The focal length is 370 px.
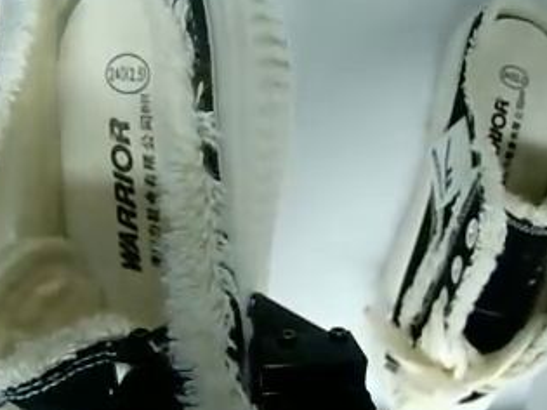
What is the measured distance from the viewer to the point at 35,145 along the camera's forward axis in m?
0.08

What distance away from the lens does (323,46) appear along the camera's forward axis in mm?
209

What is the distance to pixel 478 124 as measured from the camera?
0.444 ft

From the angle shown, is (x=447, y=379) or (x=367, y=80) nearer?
(x=447, y=379)

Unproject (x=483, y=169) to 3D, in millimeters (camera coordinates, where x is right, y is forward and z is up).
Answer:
(82, 125, 12)

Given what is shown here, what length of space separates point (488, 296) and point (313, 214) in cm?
12.0

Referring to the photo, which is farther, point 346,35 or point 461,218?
point 346,35

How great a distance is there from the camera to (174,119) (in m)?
0.07

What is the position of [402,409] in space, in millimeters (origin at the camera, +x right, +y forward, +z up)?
(76, 181, -119)

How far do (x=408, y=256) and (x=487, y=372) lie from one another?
0.08 metres

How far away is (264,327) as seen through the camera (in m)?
0.09

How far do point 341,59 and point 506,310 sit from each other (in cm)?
16.9

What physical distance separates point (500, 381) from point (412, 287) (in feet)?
0.24

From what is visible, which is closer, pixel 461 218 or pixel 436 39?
pixel 461 218

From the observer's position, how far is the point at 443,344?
14.9 cm

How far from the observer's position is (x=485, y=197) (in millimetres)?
119

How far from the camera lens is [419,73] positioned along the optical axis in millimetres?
198

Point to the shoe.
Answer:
(108, 191)
